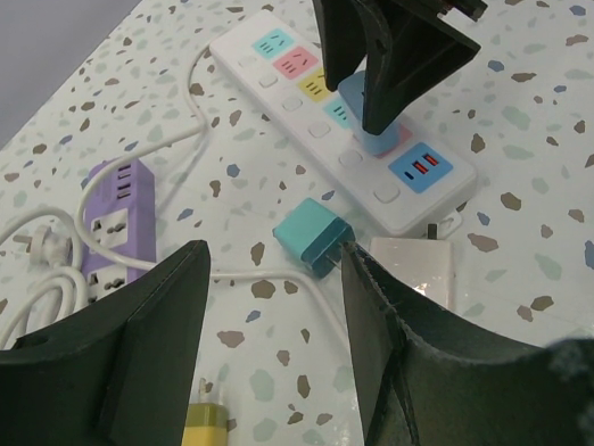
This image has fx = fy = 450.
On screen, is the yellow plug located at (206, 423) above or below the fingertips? Below.
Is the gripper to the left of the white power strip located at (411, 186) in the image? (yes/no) Yes.
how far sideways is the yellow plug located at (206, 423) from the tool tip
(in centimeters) 4.6 centimeters left.
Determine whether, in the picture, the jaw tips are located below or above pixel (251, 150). Below.
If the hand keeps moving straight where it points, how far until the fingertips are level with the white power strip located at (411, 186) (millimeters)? Approximately 122 millimeters.
